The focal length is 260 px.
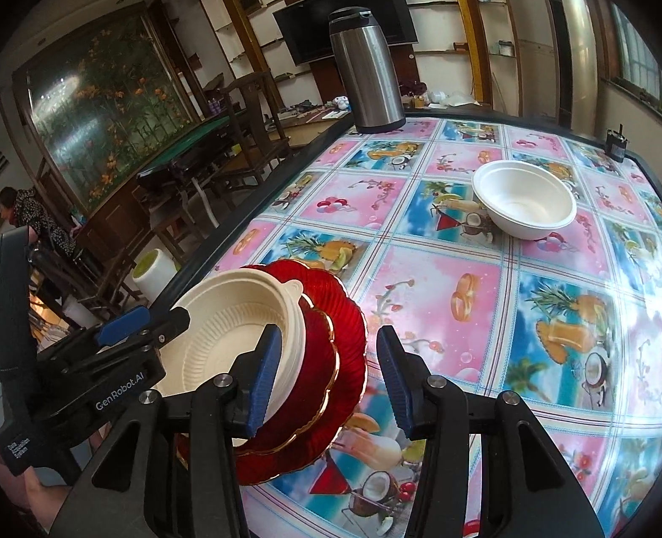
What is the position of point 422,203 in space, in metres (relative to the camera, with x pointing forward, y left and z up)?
(0.318, -0.119, 0.085)

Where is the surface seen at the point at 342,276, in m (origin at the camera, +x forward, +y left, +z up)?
(0.277, -0.012, -0.008)

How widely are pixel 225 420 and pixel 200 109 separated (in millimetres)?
3694

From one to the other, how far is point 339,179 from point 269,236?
0.515 feet

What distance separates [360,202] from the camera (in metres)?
0.36

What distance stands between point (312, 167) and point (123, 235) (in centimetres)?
267.8

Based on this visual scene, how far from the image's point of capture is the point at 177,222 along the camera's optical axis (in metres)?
1.81

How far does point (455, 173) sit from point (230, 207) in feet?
5.22

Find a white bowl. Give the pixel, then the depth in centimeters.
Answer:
[526, 201], 25.7 centimeters

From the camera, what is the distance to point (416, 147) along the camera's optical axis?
0.43 m

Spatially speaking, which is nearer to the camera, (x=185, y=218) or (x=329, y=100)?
(x=185, y=218)

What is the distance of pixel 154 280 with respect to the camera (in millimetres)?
1210

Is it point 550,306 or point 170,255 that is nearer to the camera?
point 550,306

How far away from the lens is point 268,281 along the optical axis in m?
0.20

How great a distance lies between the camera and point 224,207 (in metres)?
2.16

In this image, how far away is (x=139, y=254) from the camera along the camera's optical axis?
2235mm

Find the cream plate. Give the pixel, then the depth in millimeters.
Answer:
(234, 328), 217 millimeters

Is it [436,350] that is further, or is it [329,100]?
[329,100]

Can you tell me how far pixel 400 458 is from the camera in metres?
0.15
